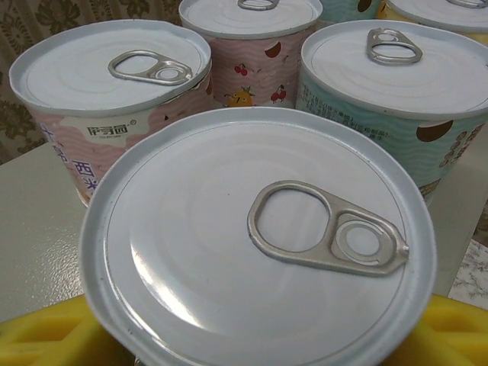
Gripper fingertips — closer to the teal-labelled can seen at (x=356, y=11) or the pink-labelled can seen at (x=255, y=37)? -> pink-labelled can
How far ahead of the fingertips is the teal can seen at (x=402, y=83), measured along the gripper's pointing direction (cm)? -> 4.0
In the wrist camera, up or down from the end effector centerline, how far is the teal can seen at (x=402, y=83) (cm)? Count up as positive. -> +5.9
